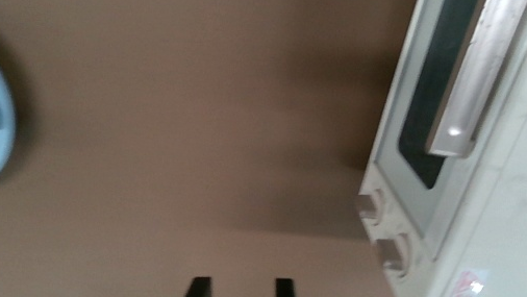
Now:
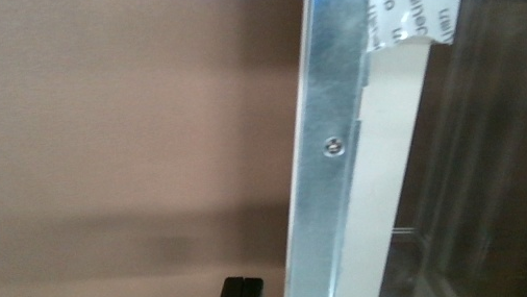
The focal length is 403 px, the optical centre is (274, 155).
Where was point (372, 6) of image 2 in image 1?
out of view
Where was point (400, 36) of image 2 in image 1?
out of view
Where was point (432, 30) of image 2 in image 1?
out of view
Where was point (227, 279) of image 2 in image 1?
on the gripper
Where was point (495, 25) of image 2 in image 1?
out of view
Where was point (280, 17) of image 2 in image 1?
out of view
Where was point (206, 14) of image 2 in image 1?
out of view
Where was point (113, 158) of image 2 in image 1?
out of view
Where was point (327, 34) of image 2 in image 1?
out of view
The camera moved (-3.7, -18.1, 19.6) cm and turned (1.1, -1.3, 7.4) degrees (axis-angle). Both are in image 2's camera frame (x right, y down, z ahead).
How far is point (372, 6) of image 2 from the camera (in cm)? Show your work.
Match in image 1: out of view, so can't triangulate
Depth ≈ 11.8 cm
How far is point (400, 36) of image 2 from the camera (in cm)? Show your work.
Match in image 1: out of view, so can't triangulate
Depth ≈ 12.4 cm
